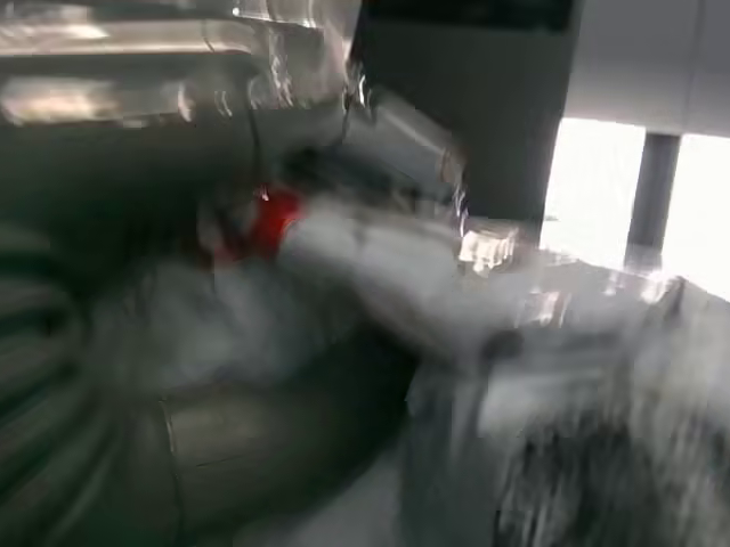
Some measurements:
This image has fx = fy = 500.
How far back from the lens is the spot at x=536, y=90?
Answer: 11.0 in.
What's the z-distance of the spot at x=462, y=52 from the camera?
Answer: 11.5 in.
Give the depth of the spot at x=556, y=66 relative to the camera.
Answer: 10.8 in.
From this vantage point, how far off is the spot at x=453, y=54?
Answer: 11.6 in.
Find the distance between the spot at x=453, y=54 and the spot at x=471, y=98.
Answer: 1.2 in.
Checking: how far is the spot at x=489, y=172 from my camera right now?
Answer: 11.4 in.
How much distance separates the camera from the spot at x=471, y=98?
Answer: 11.5 in.
Between the spot at x=462, y=52 and the spot at x=489, y=172, what's the distance?
Answer: 2.9 in.
